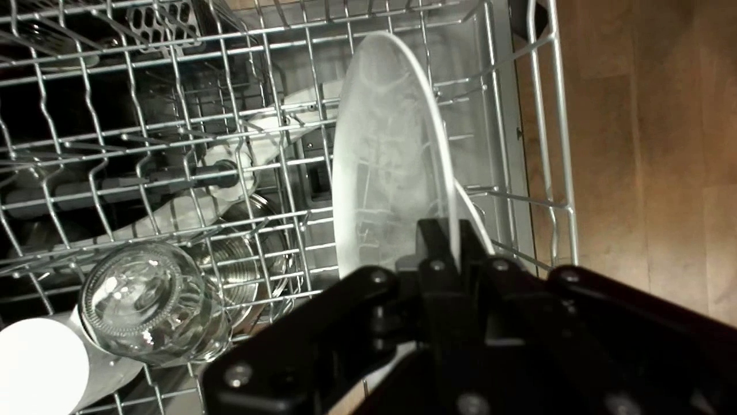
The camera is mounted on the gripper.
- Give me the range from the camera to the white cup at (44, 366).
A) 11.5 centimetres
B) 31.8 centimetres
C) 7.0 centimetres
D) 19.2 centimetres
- B
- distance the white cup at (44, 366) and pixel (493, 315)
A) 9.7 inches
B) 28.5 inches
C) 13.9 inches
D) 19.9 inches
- C
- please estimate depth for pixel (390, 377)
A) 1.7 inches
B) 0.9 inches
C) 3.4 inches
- C
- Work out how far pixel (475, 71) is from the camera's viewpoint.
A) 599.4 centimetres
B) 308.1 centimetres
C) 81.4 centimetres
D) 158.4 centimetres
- C
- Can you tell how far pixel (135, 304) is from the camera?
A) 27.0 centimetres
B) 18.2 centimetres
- A
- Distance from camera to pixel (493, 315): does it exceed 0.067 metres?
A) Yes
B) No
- A
